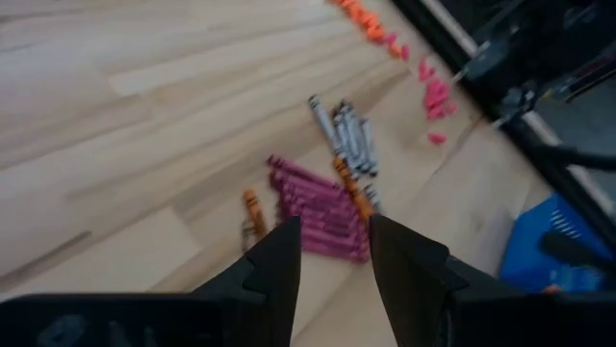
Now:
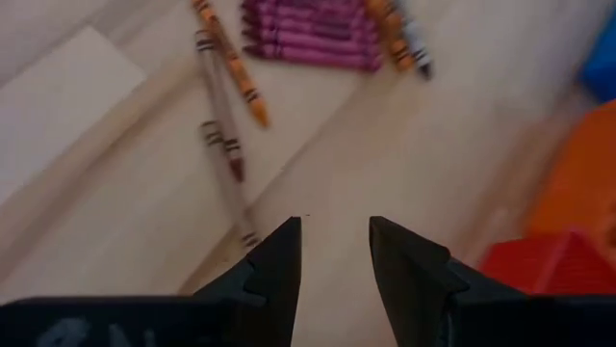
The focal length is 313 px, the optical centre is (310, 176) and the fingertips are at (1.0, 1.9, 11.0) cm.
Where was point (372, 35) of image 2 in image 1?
[363, 235]
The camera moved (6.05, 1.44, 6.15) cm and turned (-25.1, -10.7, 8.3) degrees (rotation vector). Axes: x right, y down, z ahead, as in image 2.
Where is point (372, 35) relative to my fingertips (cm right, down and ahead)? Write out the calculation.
Match in image 1: (363, 235)
Lens distortion: small
Without the rotation = (363, 235) rotated by (25.1, 10.7, -8.3) degrees = (427, 81)
Disparity in x = 427 - 372 = 55 px
Pixels from centre = 427 - 310 = 117 px
Depth = (focal length · move right - pixels from centre · move ahead) / disparity = (313 · 6.05 - 117 · 6.15) / 55 = (1893.65 - 719.55) / 55 = 1174.1 / 55 = 21.3 cm
Right of the camera = (x - centre x) · depth / focal length = (372 - 310) · 21.3 / 313 = 4.2 cm
Down from the camera = (y - centre y) · depth / focal length = (35 - 176) · 21.3 / 313 = -9.6 cm
From the fingertips = (right, down, depth) - fingertips = (4.2, -9.6, 21.3) - (1.0, 1.9, 11.0) = (3.2, -11.5, 10.3) cm
Is that point where the fingertips would close? no
